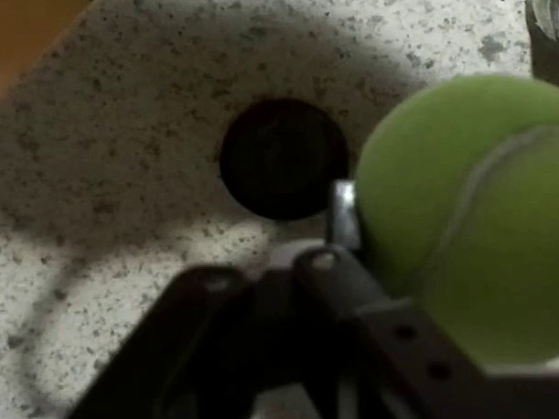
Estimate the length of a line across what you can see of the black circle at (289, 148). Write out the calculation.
Physical size ≈ 7.6 cm
Opposite edges: (248, 208), (318, 108)
Size in pixels = √((318 - 248)² + (208 - 108)²) = 122 px
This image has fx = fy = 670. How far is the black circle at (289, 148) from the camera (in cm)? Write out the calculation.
Distance from the camera = focal length · physical size / size in pixels = 670 · 7.6 / 122 = 41.7 cm
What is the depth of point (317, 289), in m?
0.115
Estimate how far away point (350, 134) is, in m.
0.405
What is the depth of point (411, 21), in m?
0.382
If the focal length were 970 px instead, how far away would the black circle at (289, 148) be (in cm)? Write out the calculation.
Distance from the camera = focal length · physical size / size in pixels = 970 · 7.6 / 122 = 60.4 cm
